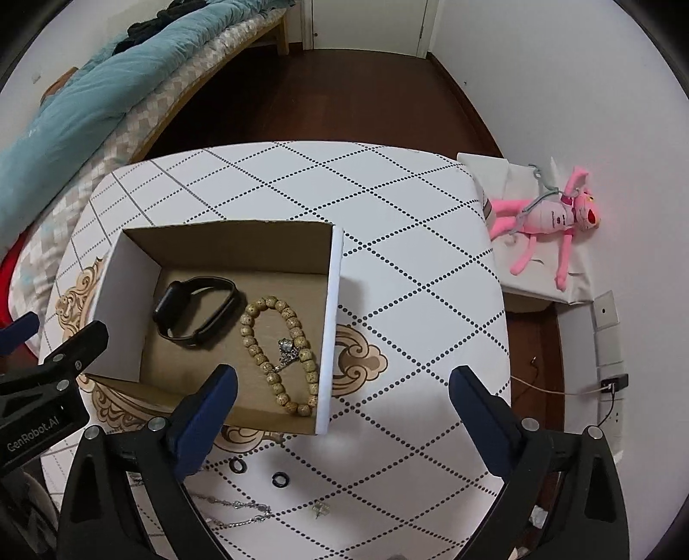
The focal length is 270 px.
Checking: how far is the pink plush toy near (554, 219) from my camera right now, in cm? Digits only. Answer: 46.8
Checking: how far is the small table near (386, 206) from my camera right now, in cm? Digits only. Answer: 24.6
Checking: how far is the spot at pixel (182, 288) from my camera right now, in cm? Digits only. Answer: 17.9
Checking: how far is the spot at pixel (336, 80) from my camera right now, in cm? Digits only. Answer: 111.1
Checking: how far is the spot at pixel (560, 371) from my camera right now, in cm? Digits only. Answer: 53.7
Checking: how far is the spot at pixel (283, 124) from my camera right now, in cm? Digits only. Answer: 93.6
